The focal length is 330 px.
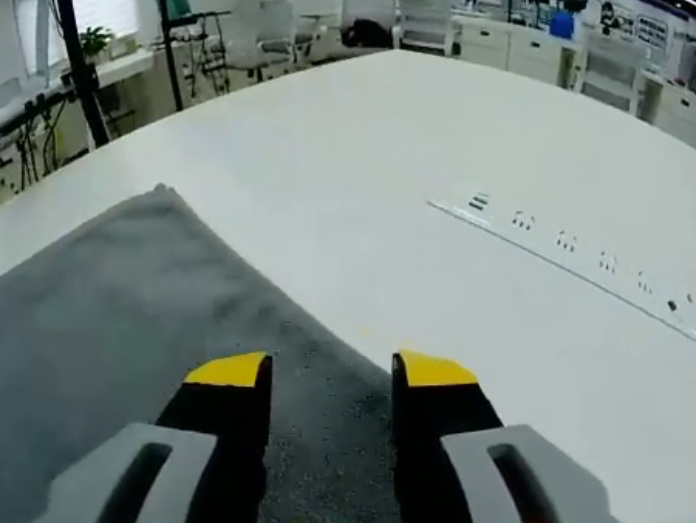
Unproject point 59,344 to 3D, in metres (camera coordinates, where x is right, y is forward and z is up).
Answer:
(-0.196, 0.157, -0.069)

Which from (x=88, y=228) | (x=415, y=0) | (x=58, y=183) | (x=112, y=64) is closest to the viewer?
(x=88, y=228)

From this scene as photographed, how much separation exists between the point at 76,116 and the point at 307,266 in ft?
8.176

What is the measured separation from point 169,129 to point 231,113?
0.335ft

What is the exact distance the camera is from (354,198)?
0.883ft

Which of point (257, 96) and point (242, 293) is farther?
point (257, 96)

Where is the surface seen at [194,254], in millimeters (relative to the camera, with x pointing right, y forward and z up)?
(-114, 225, 2)

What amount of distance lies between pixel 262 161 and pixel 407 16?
8.430 feet

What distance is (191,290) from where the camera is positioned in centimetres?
20.0

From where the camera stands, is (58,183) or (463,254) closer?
(463,254)

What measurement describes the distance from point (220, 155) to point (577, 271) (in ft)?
1.204

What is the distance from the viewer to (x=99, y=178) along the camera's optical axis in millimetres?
320

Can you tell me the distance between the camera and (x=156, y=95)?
2.207 meters

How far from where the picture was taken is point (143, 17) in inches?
106.55

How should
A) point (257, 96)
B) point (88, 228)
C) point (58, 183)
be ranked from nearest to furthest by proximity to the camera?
point (88, 228) < point (58, 183) < point (257, 96)

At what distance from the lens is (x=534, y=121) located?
1.299 ft

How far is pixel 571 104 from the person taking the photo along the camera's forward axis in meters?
0.472

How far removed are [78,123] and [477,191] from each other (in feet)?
8.346

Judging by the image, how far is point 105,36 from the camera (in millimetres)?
1677

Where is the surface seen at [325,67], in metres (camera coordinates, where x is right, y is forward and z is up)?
(-0.044, 0.627, 0.424)

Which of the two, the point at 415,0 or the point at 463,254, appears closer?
the point at 463,254

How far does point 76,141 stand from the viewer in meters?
1.606

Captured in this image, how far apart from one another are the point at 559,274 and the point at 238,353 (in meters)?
0.216
